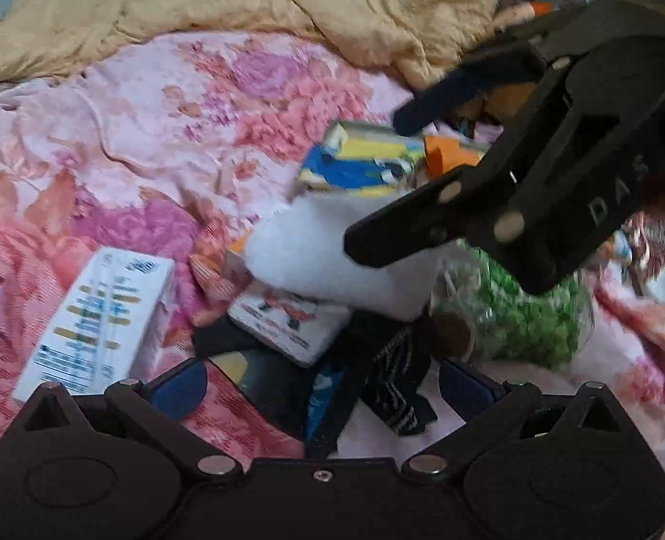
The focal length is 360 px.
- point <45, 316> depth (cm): 14.4
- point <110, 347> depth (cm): 14.3
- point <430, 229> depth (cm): 10.4
